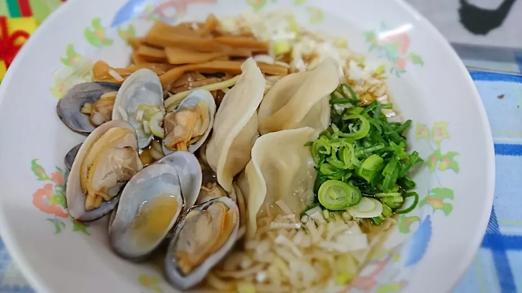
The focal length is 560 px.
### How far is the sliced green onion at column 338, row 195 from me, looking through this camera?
Its depth is about 26 centimetres.

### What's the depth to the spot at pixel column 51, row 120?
Close to 26 centimetres.

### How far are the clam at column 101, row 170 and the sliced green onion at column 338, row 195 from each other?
It's about 11 centimetres.

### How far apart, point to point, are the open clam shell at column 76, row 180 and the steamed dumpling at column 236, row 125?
Around 7 centimetres, point to point.

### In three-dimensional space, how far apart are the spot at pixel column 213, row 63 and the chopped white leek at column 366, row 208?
Straight line: 11 centimetres.

